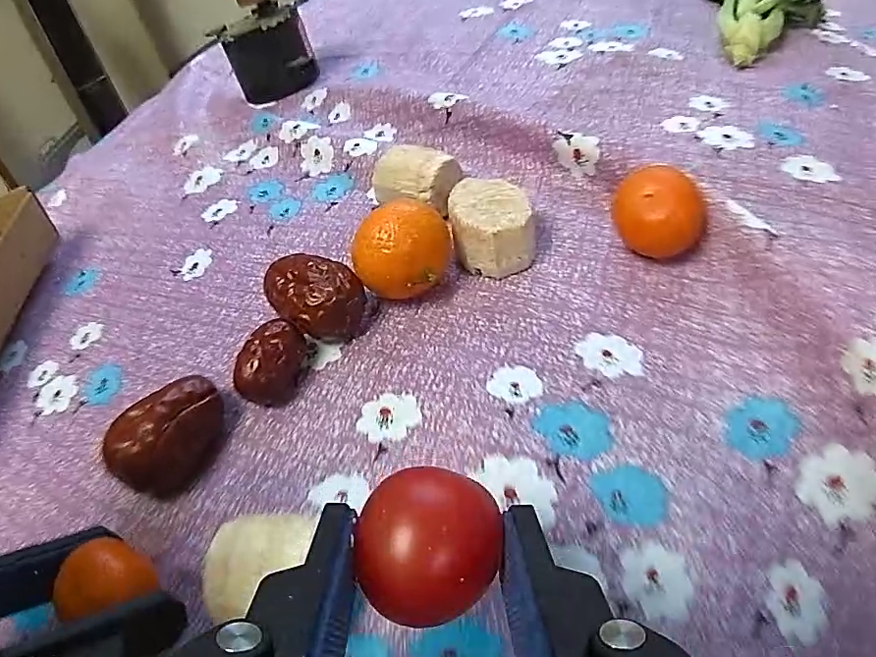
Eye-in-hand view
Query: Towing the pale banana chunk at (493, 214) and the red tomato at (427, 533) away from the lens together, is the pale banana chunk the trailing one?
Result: No
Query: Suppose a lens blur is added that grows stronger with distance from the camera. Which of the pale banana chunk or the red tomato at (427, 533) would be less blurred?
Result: The red tomato
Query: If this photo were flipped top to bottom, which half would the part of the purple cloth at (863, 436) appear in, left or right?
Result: Right
